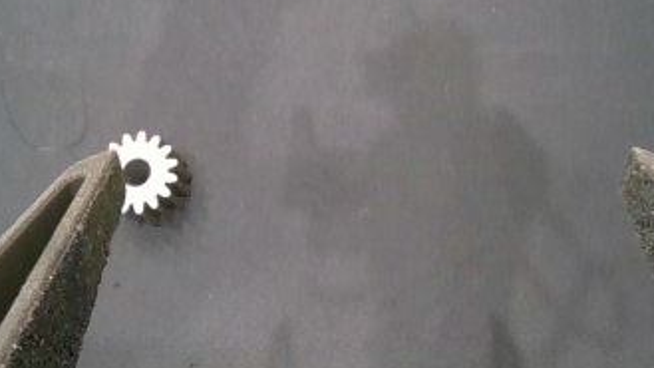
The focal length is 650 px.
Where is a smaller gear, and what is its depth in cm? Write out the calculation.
Location: (156, 170)
Opposite edges: (144, 132), (162, 222)
Size in the image = sqrt((162 - 144)**2 + (222 - 132)**2) = 92 px
Physical size ~ 4.6 cm
Depth = focal length * physical size / size in the image = 650 * 4.6 / 92 = 32.5 cm
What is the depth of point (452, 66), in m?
0.342
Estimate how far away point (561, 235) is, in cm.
31.6
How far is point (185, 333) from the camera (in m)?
0.323
